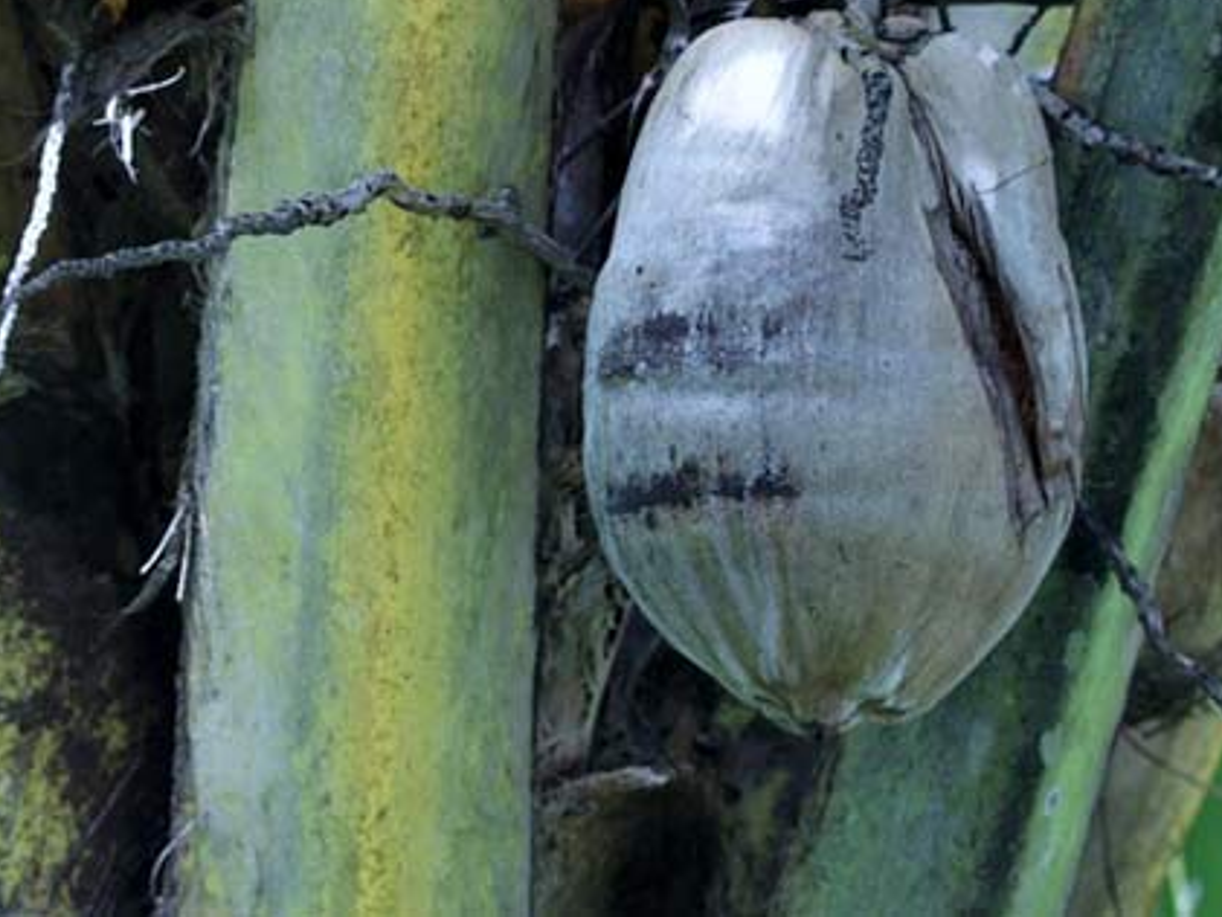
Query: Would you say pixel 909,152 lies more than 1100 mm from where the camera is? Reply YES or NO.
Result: YES
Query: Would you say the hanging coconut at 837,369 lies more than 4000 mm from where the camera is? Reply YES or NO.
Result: NO
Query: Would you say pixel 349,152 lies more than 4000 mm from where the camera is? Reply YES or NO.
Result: NO
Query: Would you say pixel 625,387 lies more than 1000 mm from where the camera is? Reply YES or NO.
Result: YES
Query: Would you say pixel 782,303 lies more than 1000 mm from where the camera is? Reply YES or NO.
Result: YES
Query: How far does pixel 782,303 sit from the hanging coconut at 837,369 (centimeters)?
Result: 2.8 cm
